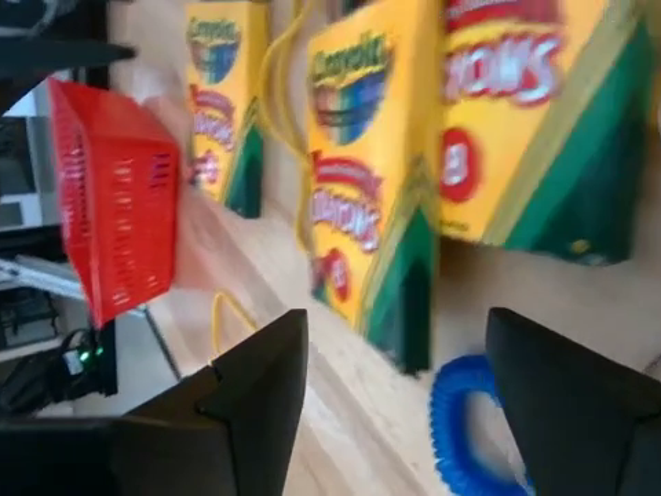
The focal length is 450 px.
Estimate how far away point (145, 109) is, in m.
0.323
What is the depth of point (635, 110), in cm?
8.2
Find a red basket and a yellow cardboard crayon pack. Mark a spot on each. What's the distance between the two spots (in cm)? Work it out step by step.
Red basket: pixel (117, 152), depth ≈ 26.4 cm
Yellow cardboard crayon pack: pixel (373, 54), depth ≈ 11.6 cm
Difference in the image plane ≈ 14.6 cm
Depth difference = 26.4 - 11.6 = 14.8 cm
Total distance = √(difference in the image plane² + depth difference²) = √(14.6² + 14.8²) = 20.8 cm
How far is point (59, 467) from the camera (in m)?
0.035
